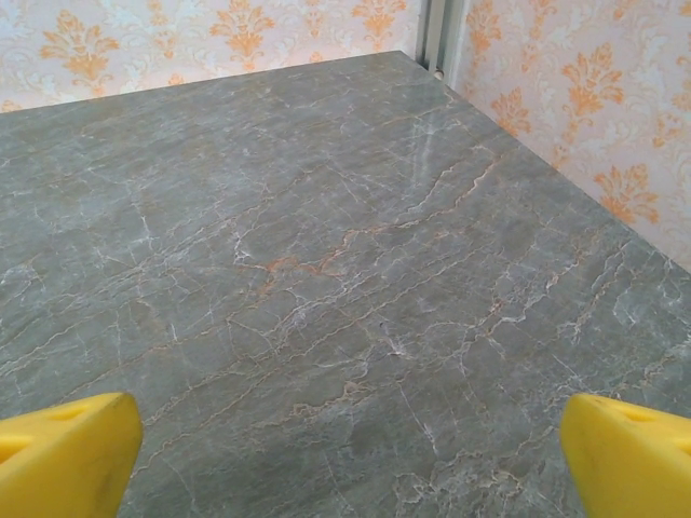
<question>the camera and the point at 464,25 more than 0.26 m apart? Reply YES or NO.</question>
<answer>YES.</answer>
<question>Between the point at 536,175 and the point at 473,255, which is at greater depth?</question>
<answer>The point at 536,175 is the more distant one.</answer>
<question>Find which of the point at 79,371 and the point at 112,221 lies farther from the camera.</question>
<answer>The point at 112,221 is further away.</answer>
